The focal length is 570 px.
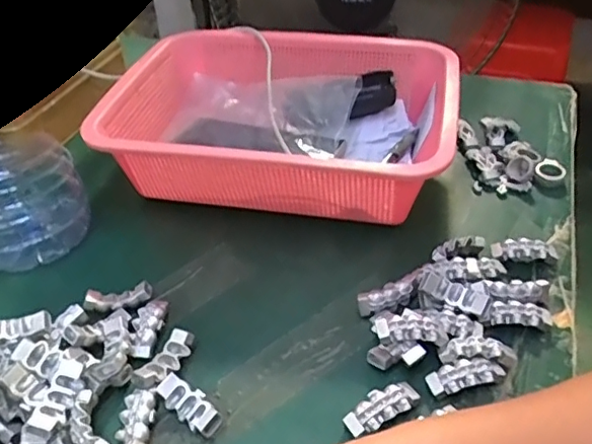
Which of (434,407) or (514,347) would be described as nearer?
(434,407)

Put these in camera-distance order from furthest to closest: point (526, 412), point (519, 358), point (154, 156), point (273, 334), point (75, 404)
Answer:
point (154, 156) → point (273, 334) → point (519, 358) → point (75, 404) → point (526, 412)

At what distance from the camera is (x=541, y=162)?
20.05 inches

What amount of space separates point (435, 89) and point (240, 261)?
23.7 centimetres

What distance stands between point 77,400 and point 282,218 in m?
0.219

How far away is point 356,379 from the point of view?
1.218 ft

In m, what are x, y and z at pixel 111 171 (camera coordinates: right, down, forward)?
(-0.173, -0.047, 0.536)

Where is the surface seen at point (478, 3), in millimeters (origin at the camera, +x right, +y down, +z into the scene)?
(228, -272, 712)

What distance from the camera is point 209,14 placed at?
0.729m

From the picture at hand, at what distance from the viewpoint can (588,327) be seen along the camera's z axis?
119.9 cm

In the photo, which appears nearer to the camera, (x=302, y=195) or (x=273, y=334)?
(x=273, y=334)

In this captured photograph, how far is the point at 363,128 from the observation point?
1.770ft

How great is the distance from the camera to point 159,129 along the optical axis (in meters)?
0.524

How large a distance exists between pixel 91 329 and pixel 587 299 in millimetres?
1212

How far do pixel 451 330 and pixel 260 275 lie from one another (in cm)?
14.9

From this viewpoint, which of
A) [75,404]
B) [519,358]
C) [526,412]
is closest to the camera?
[526,412]

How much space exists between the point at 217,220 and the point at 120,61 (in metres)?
0.276

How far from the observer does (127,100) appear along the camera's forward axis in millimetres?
518

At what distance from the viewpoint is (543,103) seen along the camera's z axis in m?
0.599

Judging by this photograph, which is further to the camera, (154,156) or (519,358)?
(154,156)

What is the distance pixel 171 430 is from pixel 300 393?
8.2 centimetres

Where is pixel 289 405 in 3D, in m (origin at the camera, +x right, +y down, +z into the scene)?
(-0.004, 0.116, 0.360)

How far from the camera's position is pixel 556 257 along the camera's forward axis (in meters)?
0.436
